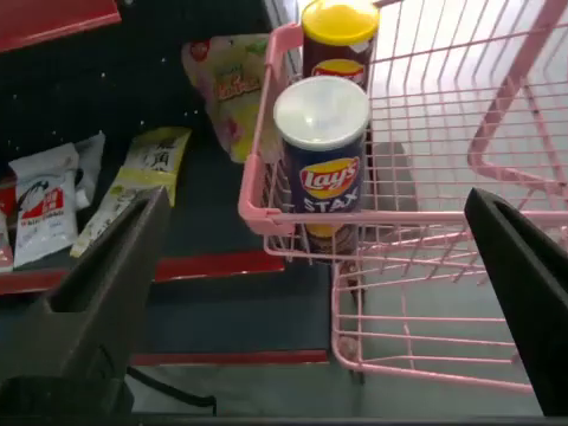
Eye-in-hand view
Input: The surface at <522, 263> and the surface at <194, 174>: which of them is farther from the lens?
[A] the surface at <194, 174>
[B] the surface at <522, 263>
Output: [A]
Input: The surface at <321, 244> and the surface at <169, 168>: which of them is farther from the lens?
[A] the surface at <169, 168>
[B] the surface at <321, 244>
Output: [A]
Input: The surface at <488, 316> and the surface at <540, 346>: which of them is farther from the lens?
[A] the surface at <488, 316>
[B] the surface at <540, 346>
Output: [A]
